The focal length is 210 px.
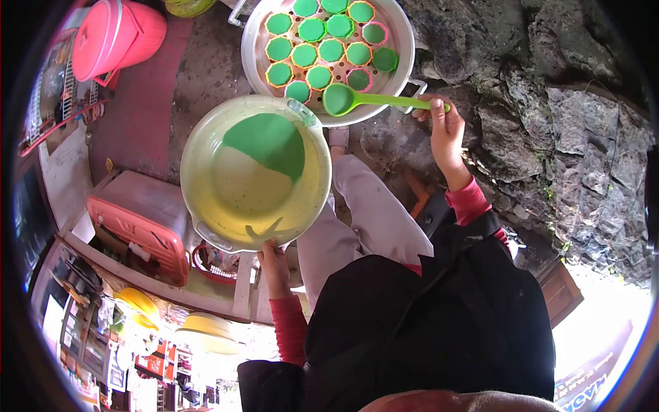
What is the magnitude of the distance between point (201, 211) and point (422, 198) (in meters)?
0.890

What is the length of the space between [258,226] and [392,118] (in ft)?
2.763

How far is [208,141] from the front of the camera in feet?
1.247

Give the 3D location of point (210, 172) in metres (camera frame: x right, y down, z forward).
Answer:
(-0.295, -0.061, 0.422)

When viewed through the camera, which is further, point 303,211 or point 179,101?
point 179,101

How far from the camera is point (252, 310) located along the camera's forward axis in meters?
0.857

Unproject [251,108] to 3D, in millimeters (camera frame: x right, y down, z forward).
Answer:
(-181, -190, 386)

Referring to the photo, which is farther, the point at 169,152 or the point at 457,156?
the point at 169,152

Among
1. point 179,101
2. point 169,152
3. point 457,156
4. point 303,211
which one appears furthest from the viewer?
point 169,152

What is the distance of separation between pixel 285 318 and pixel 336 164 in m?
0.713

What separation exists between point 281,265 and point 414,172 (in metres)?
0.944

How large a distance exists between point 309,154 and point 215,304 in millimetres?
674

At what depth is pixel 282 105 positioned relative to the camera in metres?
0.397

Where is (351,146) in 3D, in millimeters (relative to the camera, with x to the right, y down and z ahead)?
(65, -265, 1046)

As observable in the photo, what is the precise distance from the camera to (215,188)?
17.24 inches

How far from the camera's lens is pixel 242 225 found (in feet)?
1.449

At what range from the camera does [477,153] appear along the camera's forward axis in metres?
0.776

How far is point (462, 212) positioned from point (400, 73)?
35.3 cm

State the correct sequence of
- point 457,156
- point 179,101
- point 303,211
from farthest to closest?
1. point 179,101
2. point 303,211
3. point 457,156

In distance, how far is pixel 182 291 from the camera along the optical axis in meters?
0.596

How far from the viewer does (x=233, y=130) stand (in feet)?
1.415

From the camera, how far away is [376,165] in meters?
1.135
